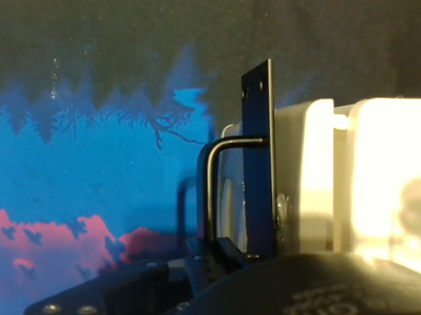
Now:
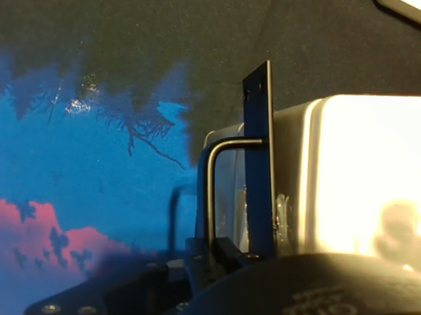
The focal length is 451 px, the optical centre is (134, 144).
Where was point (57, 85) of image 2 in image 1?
[73, 100]
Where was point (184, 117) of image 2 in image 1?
[202, 99]
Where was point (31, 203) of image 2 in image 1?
[79, 219]
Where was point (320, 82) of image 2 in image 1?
[325, 31]
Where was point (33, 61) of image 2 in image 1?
[44, 83]
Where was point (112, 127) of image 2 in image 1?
[136, 127]
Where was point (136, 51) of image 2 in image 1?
[140, 47]
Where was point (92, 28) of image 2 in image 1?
[92, 36]
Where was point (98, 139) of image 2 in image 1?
[126, 142]
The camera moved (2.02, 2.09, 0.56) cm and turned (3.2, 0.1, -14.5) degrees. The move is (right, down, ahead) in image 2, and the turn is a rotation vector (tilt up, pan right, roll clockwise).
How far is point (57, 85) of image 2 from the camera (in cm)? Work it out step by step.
Match in image 1: (73, 100)
Lens distortion: small
Without the rotation = (73, 100) rotated by (-3.2, -0.1, 14.5) degrees = (82, 111)
Disparity in y = 111 - 85 = 26 px
Pixels from centre = 111 - 144 = -33 px
Depth = (focal length * move down - pixels from centre * move ahead) / disparity = (451 * 2.09 - (-33) * 0.56) / 26 = (942.59 - (-18.48)) / 26 = 961.07 / 26 = 37.0 cm
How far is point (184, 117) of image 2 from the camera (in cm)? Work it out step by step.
Match in image 1: (202, 99)
Lens distortion: small
Without the rotation = (202, 99) rotated by (-3.2, -0.1, 14.5) degrees = (207, 142)
Disparity in y = 142 - 117 = 25 px
Pixels from centre = 142 - 144 = -2 px
Depth = (focal length * move down - pixels from centre * move ahead) / disparity = (451 * 2.09 - (-2) * 0.56) / 25 = (942.59 - (-1.12)) / 25 = 943.71 / 25 = 37.7 cm
